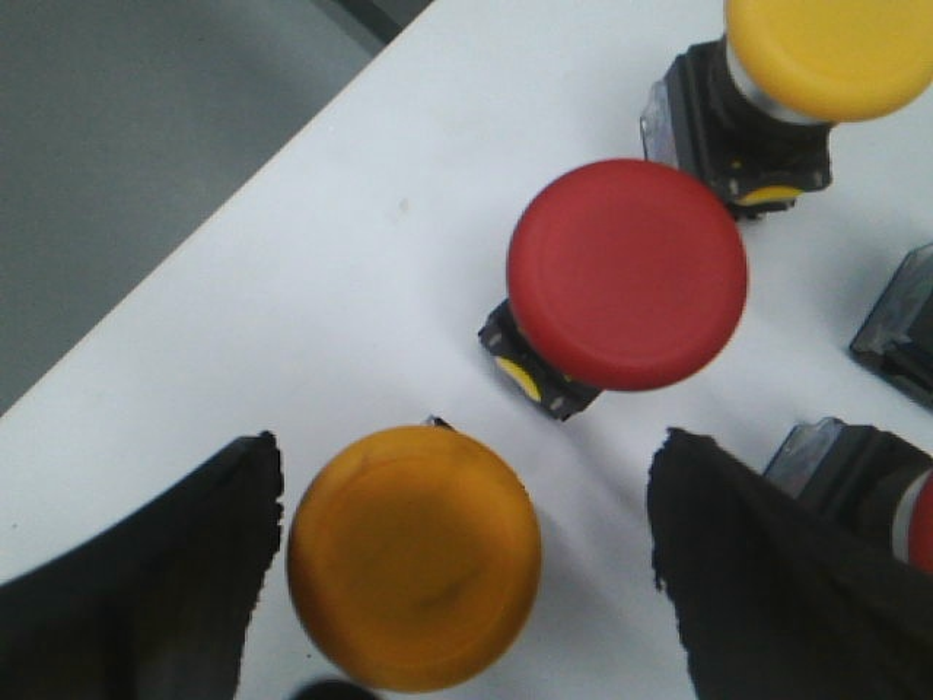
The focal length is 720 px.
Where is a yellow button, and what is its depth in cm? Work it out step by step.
Position in the image: (416, 540)
Endpoints: (287, 558), (540, 558)
Span in pixels = 540 − 287 = 253 px
Real span ≈ 3.8 cm
Distance from the camera = focal length × real span / span in pixels = 720 × 3.8 / 253 = 10.8 cm
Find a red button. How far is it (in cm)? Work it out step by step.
Position in the image: (630, 276)
Endpoints: (508, 274), (745, 274)
Span in pixels = 745 − 508 = 237 px
Real span ≈ 3.7 cm
Distance from the camera = focal length × real span / span in pixels = 720 × 3.7 / 237 = 11.2 cm
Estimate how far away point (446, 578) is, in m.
0.105
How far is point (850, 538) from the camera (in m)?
0.083
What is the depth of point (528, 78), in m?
0.199
